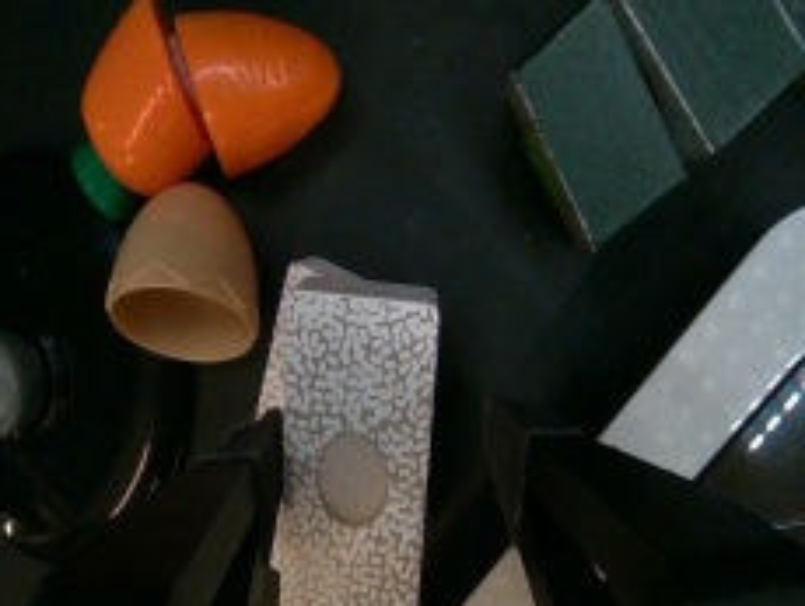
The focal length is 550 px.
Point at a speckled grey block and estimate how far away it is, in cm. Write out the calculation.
Pixel: (348, 450)
Edge pixels: (288, 452), (424, 461)
Size in the image = √((424 − 288)² + (461 − 452)²) = 136 px
True size ≈ 3.5 cm
Depth = focal length × true size / size in the image = 550 × 3.5 / 136 = 14.2 cm
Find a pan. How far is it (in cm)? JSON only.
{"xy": [8, 380], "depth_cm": 17.2}
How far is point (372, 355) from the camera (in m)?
0.137
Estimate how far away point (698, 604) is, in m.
0.070
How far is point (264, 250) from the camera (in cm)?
17.4
